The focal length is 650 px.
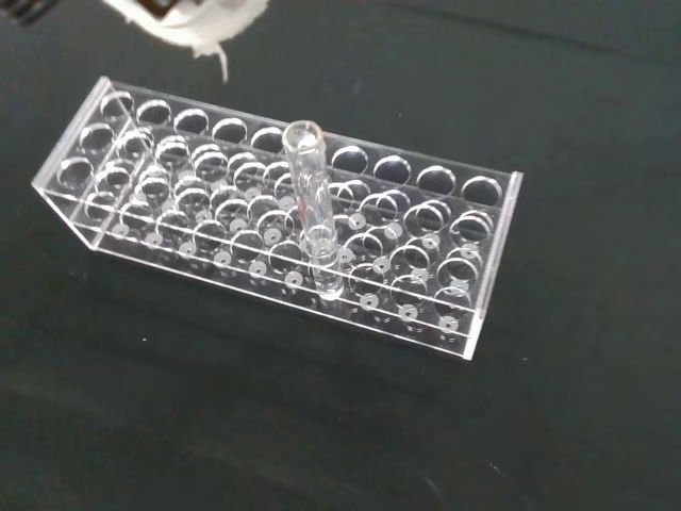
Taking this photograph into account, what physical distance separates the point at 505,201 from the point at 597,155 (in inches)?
5.05

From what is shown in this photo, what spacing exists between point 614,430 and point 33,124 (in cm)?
42.6

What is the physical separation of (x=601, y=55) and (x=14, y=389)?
436mm

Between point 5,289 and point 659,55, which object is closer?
point 5,289

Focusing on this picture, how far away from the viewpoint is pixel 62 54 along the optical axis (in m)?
0.498

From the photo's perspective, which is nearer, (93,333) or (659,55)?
(93,333)

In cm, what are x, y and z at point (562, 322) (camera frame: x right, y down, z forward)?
(12.5, 3.7, 37.2)

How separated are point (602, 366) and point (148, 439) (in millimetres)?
252

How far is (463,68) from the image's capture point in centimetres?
46.3

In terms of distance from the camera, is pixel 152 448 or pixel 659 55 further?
pixel 659 55

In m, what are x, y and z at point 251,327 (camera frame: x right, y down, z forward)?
(-0.054, 0.042, 0.384)

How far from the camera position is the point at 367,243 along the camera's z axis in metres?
0.382

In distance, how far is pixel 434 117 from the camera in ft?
1.460

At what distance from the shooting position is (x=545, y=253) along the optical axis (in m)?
0.392

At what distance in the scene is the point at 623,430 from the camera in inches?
13.50

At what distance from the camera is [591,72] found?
45.2 cm

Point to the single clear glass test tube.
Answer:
(313,208)

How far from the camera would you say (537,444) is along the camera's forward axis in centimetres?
34.3
